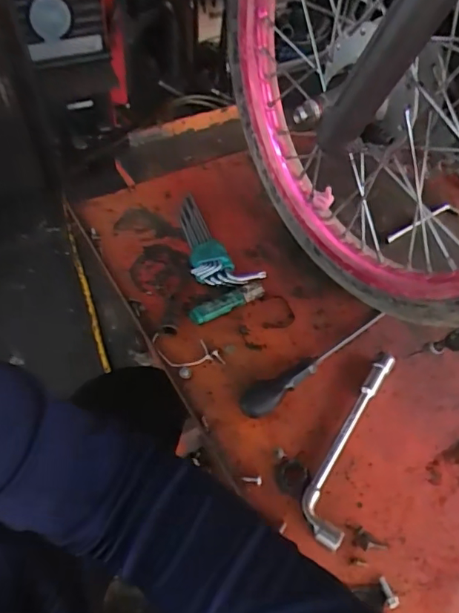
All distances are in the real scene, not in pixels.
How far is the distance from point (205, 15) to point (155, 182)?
136.0 centimetres

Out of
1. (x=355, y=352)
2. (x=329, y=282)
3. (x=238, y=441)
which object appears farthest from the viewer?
(x=329, y=282)

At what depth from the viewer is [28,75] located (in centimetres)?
125.1

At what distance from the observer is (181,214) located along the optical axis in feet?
2.507

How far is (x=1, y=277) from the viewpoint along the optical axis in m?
1.197

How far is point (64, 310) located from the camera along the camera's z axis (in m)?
1.147

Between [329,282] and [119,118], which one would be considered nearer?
[329,282]

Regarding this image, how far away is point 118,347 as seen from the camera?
1.102 m

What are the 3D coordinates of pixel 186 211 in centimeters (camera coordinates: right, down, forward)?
(-6.4, -14.2, 75.6)

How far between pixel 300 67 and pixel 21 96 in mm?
858

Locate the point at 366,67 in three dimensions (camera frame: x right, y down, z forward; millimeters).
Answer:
(111, -194, 414)

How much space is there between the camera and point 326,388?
594mm

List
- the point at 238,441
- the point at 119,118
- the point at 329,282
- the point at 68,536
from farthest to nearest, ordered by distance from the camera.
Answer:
1. the point at 119,118
2. the point at 329,282
3. the point at 238,441
4. the point at 68,536

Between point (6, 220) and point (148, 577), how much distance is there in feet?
3.788

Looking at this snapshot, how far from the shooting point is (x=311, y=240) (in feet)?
2.269

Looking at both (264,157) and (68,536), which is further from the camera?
(264,157)

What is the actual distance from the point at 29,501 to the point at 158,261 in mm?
442

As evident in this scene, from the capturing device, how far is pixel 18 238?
4.195 feet

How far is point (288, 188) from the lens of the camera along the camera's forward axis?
689 millimetres

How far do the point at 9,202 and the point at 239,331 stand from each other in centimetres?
93.5

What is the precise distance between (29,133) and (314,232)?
95.5cm

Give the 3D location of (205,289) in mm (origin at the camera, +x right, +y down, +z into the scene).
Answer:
(-31, -22, 673)

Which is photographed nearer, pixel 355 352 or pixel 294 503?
pixel 294 503
